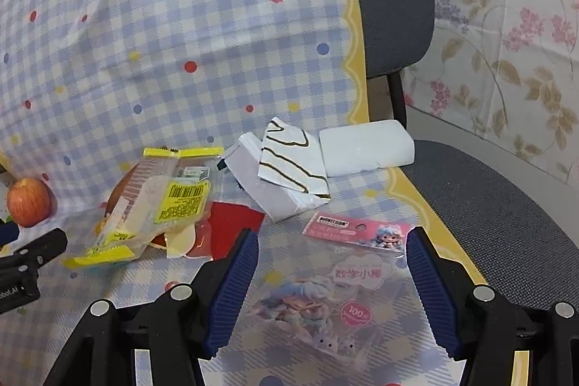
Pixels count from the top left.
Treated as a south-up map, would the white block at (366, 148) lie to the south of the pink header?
yes
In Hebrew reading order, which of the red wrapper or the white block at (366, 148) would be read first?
the white block
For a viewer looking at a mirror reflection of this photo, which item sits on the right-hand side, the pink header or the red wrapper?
the red wrapper
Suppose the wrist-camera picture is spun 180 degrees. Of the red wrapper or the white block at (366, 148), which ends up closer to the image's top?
the red wrapper
